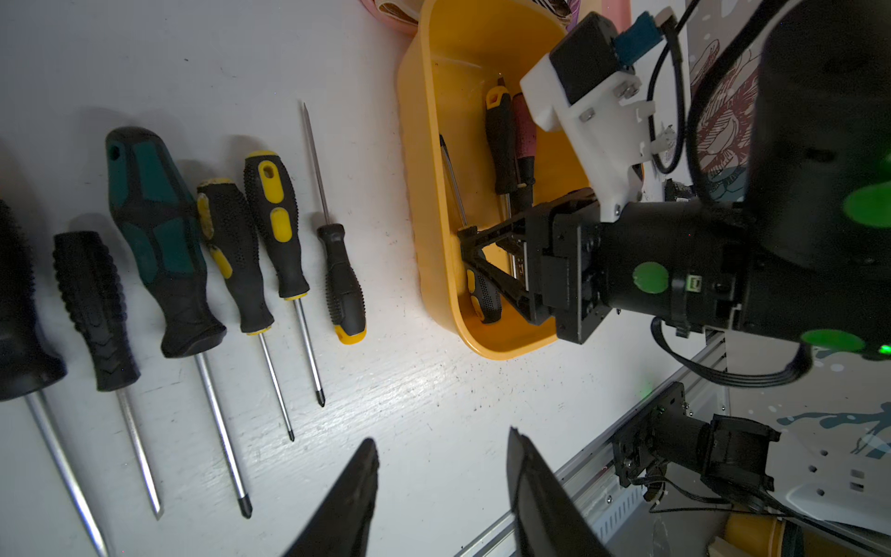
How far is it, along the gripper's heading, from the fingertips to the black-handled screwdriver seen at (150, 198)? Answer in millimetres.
Estimated 82mm.
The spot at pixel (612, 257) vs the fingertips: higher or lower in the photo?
In the photo, the spot at pixel (612, 257) appears higher than the fingertips.
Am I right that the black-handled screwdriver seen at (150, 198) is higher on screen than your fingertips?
Yes.
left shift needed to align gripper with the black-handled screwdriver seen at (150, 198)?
yes
